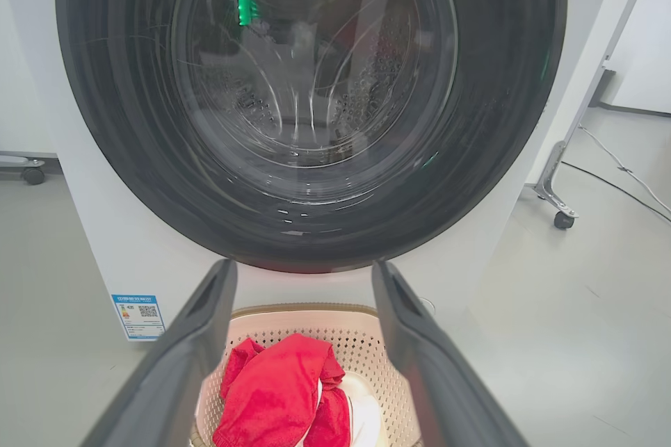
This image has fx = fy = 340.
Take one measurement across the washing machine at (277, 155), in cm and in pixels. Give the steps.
Physical size ≈ 55.6 cm
Endpoints: (58, 155), (534, 155)
Apparent size = 534 - 58 = 476 px
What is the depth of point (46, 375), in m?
0.485
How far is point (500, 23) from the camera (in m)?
0.326
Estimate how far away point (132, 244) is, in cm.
45.5
